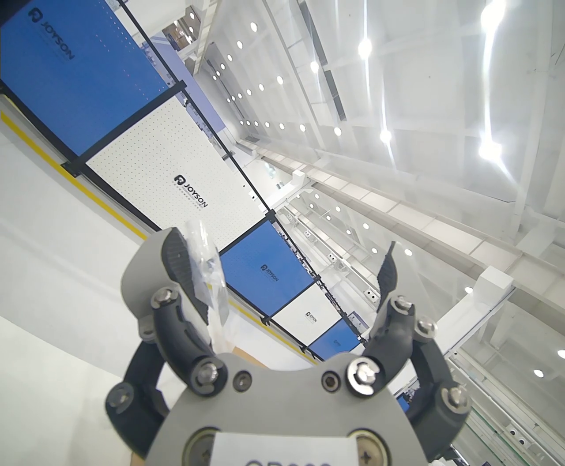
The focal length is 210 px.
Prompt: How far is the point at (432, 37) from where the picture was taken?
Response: It's about 551 centimeters away.

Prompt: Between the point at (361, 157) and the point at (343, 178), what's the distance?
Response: About 192 centimeters apart.

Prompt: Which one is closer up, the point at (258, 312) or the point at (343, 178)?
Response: Going with the point at (258, 312).

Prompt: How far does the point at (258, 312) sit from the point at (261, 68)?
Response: That's roughly 1457 centimeters.

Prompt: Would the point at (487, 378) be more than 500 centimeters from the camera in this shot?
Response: yes

